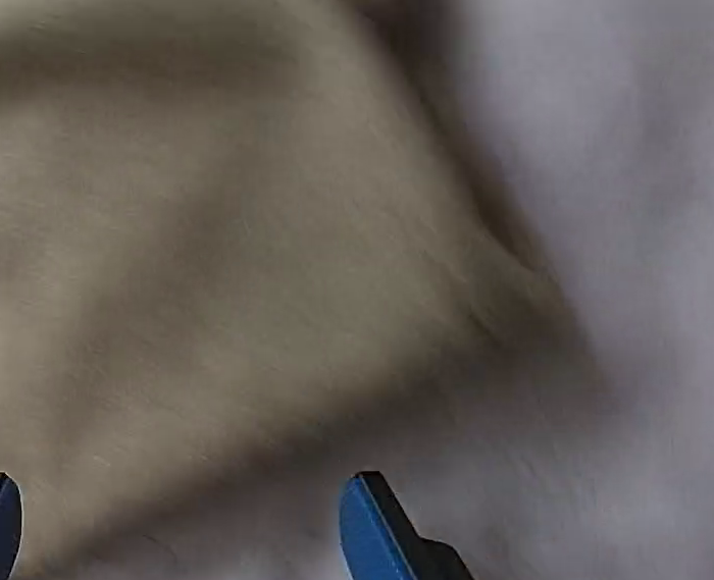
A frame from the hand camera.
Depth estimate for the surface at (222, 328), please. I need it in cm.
About 15.3 cm from the camera.
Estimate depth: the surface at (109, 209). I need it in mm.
Around 171 mm.
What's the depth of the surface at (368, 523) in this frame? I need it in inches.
Approximately 4.0 in.
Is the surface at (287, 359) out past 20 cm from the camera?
no
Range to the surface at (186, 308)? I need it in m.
I'd estimate 0.159 m.
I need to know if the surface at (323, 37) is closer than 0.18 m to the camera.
yes
